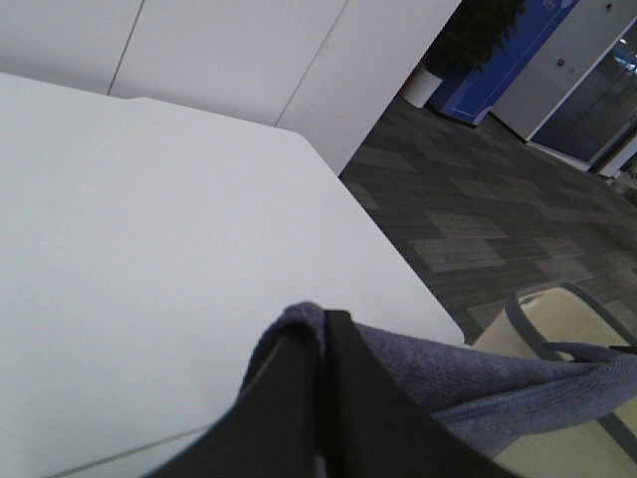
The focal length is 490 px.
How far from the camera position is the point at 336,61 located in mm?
1168

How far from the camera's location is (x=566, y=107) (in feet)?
22.800

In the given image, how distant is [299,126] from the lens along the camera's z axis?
4.109ft

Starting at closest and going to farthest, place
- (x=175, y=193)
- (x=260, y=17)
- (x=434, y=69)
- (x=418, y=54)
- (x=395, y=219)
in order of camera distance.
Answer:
(x=175, y=193), (x=260, y=17), (x=418, y=54), (x=395, y=219), (x=434, y=69)

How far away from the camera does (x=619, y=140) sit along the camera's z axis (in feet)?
25.844

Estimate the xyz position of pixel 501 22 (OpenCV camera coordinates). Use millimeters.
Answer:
(1950, -2057, 5230)

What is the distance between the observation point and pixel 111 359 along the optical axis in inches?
18.54

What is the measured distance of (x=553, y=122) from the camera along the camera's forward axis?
705.6 centimetres

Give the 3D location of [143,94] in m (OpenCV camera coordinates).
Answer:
(-0.322, -0.230, 0.923)

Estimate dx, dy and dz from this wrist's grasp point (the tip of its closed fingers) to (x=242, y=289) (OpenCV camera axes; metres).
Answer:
(-0.097, 0.063, 0.523)

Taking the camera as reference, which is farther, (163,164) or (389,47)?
(389,47)

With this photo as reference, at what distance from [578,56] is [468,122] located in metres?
1.870

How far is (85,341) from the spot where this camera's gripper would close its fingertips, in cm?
42.3

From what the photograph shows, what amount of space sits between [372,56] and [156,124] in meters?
0.618

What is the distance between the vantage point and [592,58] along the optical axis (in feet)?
21.334

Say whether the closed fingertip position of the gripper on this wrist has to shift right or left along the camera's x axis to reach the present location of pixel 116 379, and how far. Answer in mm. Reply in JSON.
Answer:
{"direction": "left", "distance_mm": 185}

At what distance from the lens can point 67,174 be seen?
2.086 feet

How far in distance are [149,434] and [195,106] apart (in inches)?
28.25

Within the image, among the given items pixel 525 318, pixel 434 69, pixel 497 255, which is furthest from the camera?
pixel 434 69

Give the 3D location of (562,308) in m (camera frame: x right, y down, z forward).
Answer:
(0.350, 0.129, 0.703)

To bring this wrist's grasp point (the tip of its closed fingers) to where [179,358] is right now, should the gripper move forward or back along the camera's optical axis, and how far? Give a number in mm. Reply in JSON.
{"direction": "forward", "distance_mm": 391}

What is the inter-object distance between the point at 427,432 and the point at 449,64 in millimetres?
6041

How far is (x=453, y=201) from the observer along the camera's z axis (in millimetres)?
3907

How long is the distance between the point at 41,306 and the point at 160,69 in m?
0.561

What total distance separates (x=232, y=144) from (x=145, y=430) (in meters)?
0.605

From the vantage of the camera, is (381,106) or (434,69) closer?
(381,106)

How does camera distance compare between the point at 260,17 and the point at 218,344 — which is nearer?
the point at 218,344
